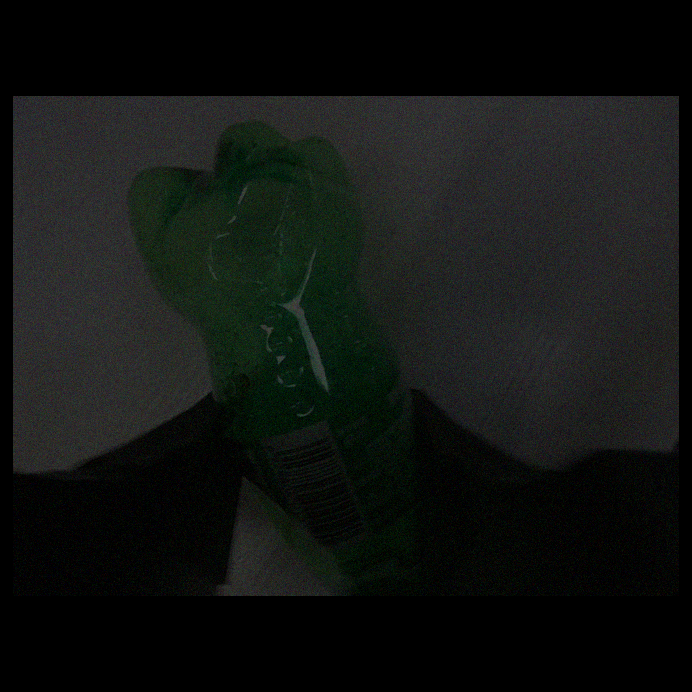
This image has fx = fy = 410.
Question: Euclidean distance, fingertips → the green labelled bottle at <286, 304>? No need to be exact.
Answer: approx 2 inches

